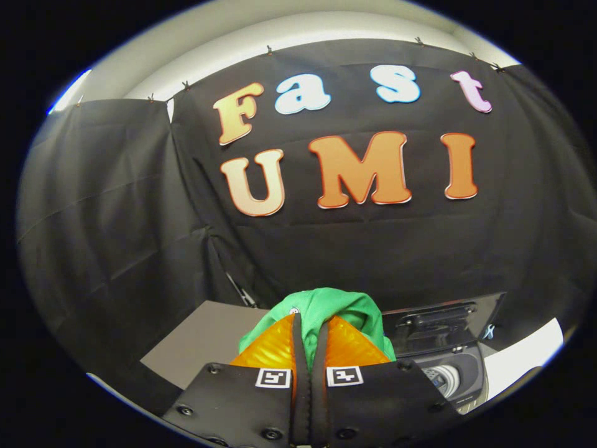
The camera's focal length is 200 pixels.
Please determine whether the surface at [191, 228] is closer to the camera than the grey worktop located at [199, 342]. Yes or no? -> no
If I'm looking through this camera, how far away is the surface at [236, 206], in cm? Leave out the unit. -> 100.6
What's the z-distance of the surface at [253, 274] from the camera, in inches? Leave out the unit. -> 46.6
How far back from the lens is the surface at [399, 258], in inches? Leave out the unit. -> 31.6
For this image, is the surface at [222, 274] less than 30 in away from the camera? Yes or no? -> no
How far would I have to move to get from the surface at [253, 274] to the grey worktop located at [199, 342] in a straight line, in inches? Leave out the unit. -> 32.9
